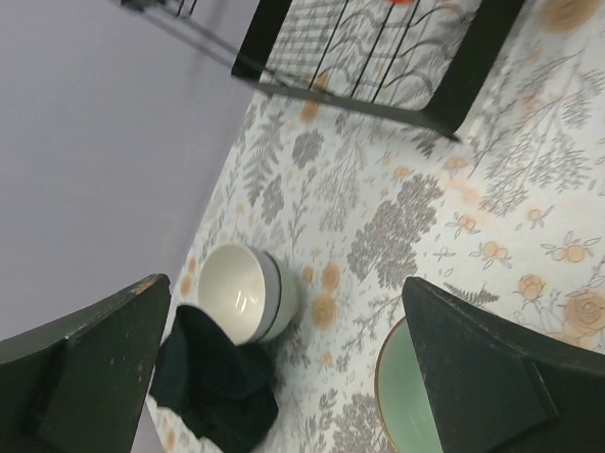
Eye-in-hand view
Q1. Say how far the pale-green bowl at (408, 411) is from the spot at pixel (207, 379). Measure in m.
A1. 0.21

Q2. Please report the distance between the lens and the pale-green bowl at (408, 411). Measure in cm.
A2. 29

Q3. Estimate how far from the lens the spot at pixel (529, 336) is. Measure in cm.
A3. 9

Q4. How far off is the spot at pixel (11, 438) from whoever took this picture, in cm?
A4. 6

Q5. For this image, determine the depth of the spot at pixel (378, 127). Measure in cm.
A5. 47

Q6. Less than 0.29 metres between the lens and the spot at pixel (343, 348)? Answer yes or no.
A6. no

